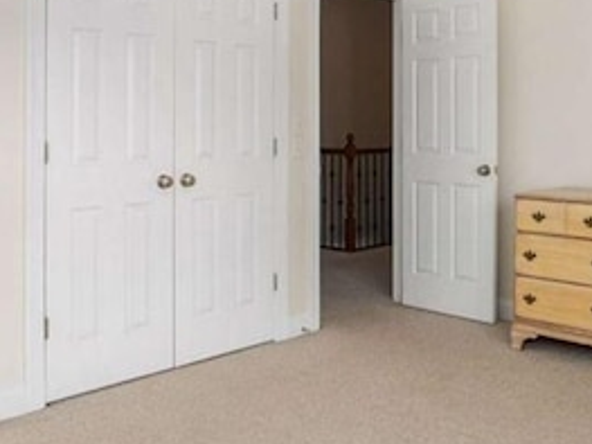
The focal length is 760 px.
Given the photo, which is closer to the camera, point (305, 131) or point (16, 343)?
point (16, 343)

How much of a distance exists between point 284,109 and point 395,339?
144cm

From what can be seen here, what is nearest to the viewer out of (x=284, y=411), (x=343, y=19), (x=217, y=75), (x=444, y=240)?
(x=284, y=411)

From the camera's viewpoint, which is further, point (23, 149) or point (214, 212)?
point (214, 212)

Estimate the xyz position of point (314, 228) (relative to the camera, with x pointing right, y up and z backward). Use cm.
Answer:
(12, -3, -461)

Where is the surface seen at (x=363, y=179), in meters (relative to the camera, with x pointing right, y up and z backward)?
(0.73, 0.46, -8.21)

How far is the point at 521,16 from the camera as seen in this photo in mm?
4410

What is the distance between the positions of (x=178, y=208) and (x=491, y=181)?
1.81 m

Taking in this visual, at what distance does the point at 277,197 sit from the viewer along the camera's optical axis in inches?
174

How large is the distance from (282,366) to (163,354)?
58cm

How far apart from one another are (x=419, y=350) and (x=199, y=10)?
83.7 inches

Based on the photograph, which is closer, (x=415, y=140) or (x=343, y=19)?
(x=415, y=140)

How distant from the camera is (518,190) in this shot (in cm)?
457

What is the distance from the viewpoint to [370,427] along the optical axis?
10.4 ft

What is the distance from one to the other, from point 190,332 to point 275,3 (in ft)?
5.92

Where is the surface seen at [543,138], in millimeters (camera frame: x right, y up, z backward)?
(1486, 492, -4385)

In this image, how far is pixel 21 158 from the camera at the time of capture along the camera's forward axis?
352cm

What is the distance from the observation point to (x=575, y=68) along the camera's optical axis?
13.7 feet

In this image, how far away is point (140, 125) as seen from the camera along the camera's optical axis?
152 inches

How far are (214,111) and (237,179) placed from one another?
0.39m

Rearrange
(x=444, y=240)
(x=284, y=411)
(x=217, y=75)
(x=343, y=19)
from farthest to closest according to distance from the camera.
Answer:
(x=343, y=19) → (x=444, y=240) → (x=217, y=75) → (x=284, y=411)

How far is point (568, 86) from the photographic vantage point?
421 cm

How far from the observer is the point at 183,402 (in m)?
3.62
